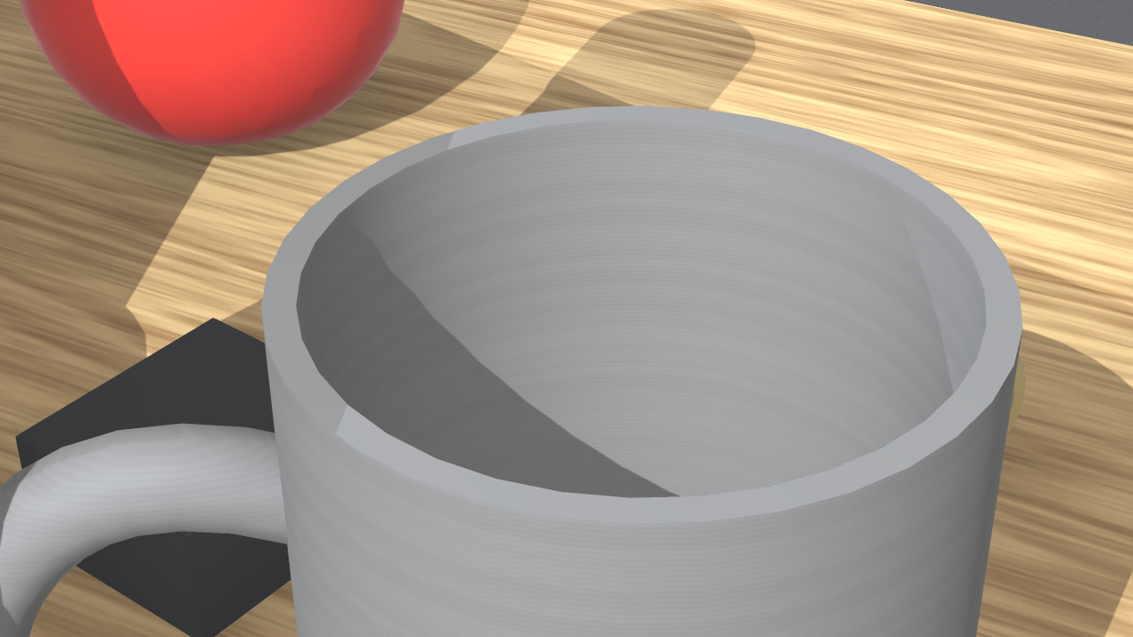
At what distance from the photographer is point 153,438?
0.570 feet

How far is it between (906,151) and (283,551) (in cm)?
17.3

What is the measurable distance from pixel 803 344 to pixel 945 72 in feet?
0.791

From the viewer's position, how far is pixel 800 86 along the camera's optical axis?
16.73 inches

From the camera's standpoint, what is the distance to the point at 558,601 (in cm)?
14.9

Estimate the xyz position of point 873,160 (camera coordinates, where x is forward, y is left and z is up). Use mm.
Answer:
(189, -30, 15)

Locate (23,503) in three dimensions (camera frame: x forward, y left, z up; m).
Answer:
(0.173, 0.048, -0.016)

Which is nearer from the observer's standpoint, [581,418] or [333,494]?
[333,494]

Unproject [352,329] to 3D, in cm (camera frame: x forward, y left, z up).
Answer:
(18.9, 2.1, -0.1)

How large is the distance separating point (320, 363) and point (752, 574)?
0.173 ft

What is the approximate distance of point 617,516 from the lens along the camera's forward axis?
14.4 centimetres

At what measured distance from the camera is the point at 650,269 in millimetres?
206

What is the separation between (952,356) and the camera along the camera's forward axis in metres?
0.181

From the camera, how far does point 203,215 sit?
38.1 centimetres

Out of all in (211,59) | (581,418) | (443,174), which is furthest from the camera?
(211,59)

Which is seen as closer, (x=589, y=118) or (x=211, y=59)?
(x=589, y=118)

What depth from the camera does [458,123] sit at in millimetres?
412

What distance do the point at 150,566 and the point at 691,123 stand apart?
12.4 centimetres

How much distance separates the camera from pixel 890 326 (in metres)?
0.192

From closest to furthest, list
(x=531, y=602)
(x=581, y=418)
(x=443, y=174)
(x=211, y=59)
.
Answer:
1. (x=531, y=602)
2. (x=443, y=174)
3. (x=581, y=418)
4. (x=211, y=59)

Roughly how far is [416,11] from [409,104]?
0.155 ft

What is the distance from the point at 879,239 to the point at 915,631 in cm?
4.4

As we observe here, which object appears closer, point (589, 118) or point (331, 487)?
point (331, 487)
